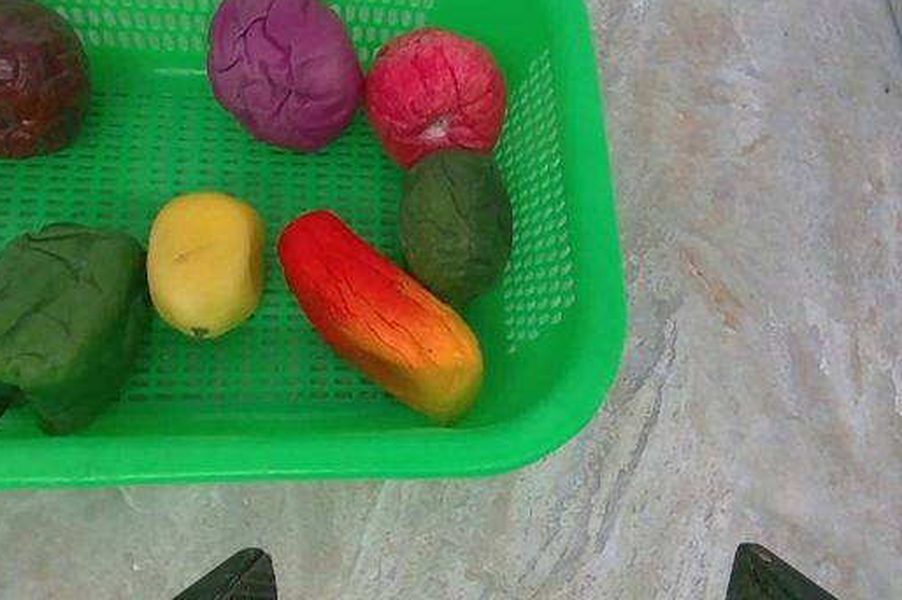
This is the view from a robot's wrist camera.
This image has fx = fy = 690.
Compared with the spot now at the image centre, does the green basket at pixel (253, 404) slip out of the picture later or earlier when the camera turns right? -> earlier
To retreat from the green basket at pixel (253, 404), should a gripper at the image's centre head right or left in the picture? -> right
